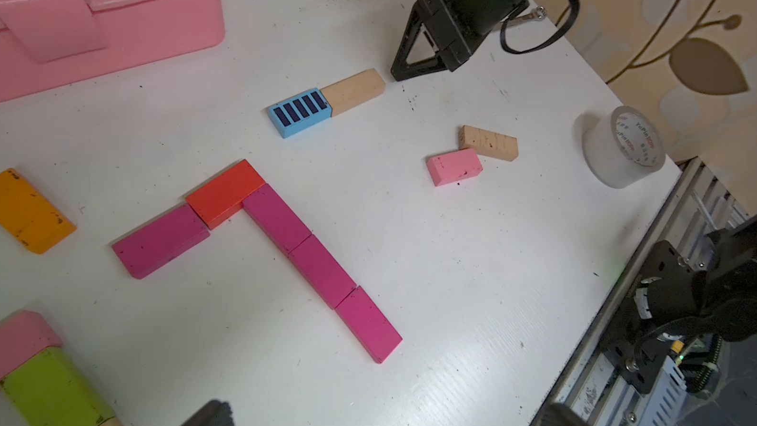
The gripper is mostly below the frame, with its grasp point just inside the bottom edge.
[request] Horizontal and vertical move so the jaws point at the orange block at <21, 210>?
a: 26.3 cm to the right, 0.1 cm up
b: 26.3 cm to the left, 0.1 cm up
[reply] b
[request] Is the magenta block at <160, 240> less than 10 cm from the gripper's fingertips?
a: No
b: Yes
[reply] a
[request] Would the gripper have to move left or right to meet the red block at <225, 193>?
a: left
b: right
[reply] a
[request] How far ahead of the fingertips, along the approach axis, is the red block at <225, 193>?
a: 41.4 cm
b: 19.7 cm
c: 9.4 cm
d: 86.8 cm
[reply] b
